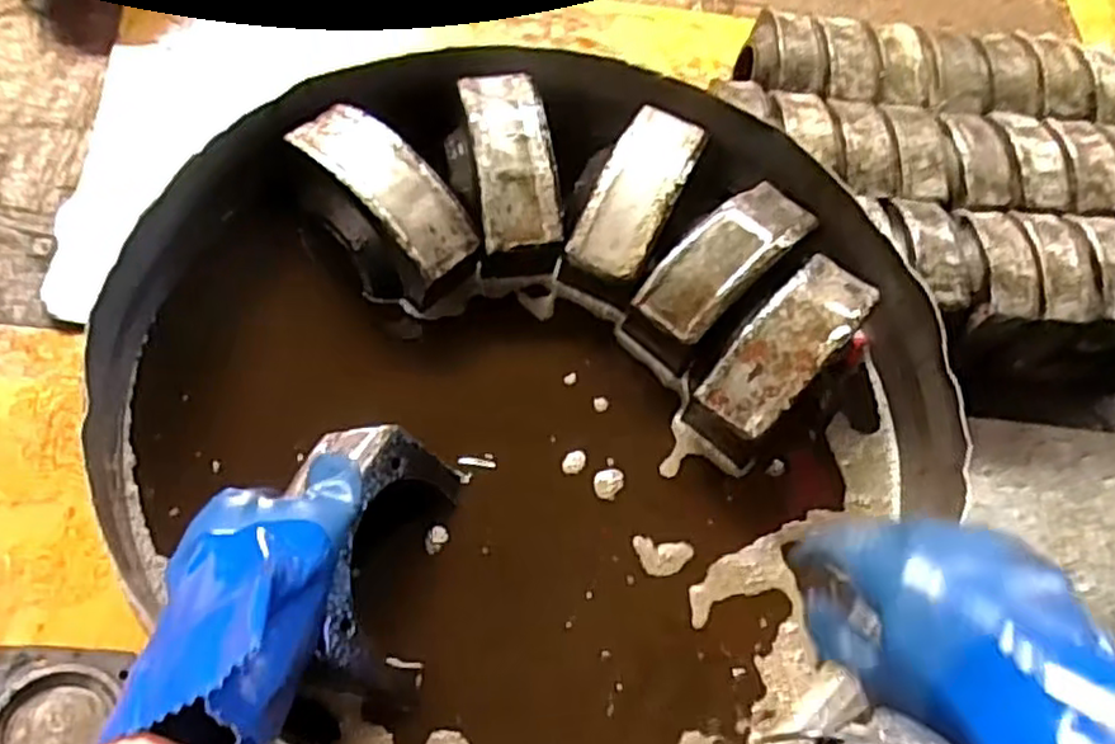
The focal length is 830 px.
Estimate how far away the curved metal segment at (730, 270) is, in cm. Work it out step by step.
Opposite edges: (653, 325), (785, 197)
Real size ≈ 14.2 cm
Apparent size = √((785 - 653)² + (325 - 197)²) = 184 px
Depth = focal length · real size / apparent size = 830 · 14.2 / 184 = 64.1 cm
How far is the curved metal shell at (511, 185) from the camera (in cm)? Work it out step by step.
Opposite edges: (498, 74), (532, 275)
Real size ≈ 16.4 cm
Apparent size = √((532 - 498)² + (275 - 74)²) = 204 px
Depth = focal length · real size / apparent size = 830 · 16.4 / 204 = 66.7 cm
